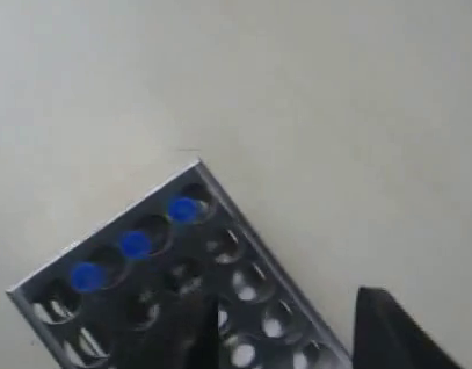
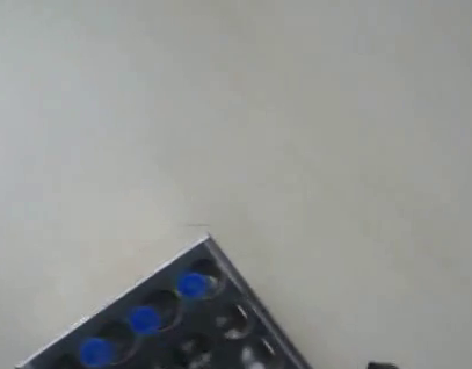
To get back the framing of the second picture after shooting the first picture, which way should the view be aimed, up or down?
up
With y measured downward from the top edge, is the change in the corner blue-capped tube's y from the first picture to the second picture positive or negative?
positive
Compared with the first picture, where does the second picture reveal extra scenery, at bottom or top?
top
